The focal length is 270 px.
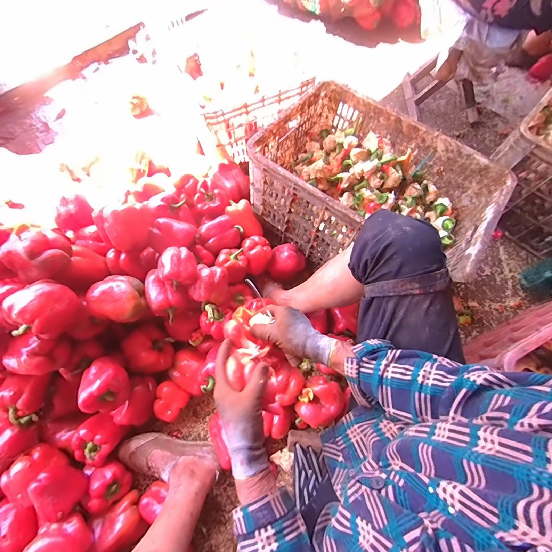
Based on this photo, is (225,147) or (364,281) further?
(225,147)

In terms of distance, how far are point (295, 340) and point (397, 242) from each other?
0.712 ft

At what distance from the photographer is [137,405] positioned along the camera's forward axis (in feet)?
2.049

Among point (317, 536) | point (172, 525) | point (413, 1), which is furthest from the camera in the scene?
point (413, 1)

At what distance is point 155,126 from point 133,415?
975 millimetres

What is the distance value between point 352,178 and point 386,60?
0.968m

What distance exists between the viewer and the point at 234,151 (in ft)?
2.800

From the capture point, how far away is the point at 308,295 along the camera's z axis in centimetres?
60.4

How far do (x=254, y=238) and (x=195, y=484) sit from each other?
1.822 ft

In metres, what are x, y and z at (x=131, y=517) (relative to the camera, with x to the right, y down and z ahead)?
(-0.302, 0.505, 0.574)

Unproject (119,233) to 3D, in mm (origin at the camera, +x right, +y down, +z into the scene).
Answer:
(-312, -85, 548)

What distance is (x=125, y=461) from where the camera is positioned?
0.622 metres

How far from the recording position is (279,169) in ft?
1.855

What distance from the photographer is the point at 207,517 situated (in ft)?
2.041

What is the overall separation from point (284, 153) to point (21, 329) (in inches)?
27.62

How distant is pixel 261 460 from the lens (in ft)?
1.197

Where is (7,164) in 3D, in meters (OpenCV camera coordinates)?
(-0.821, -0.341, 0.840)

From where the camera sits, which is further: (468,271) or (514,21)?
(514,21)

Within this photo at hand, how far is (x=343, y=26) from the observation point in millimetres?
1241

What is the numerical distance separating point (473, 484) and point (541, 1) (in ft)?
3.485

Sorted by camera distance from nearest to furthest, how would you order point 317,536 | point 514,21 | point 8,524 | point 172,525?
1. point 317,536
2. point 172,525
3. point 8,524
4. point 514,21

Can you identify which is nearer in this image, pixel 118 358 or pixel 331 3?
pixel 118 358

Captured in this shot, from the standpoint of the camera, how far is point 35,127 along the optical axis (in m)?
1.061
